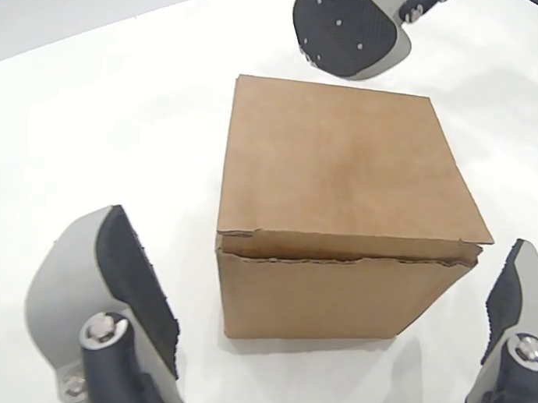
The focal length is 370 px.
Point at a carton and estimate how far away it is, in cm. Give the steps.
Location: (339, 197)
Endpoints: (219, 204), (489, 231)
Span in pixels = √((489 - 219)² + (231 - 204)²) = 271 px
True span ≈ 8.1 cm
Distance = focal length × true span / span in pixels = 370 × 8.1 / 271 = 11.1 cm
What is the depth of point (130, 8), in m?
1.395
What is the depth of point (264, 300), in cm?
13.6
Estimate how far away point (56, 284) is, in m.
0.080
